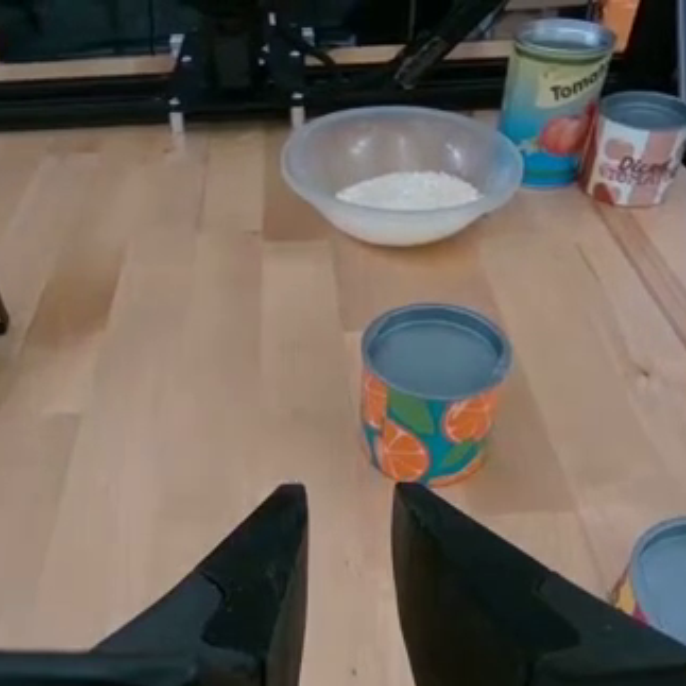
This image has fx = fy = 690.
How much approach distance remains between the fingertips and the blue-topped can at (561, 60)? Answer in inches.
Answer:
15.6
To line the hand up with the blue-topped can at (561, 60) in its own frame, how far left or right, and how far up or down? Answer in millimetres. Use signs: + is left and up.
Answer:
(-171, 106)
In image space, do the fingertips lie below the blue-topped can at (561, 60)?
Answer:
yes
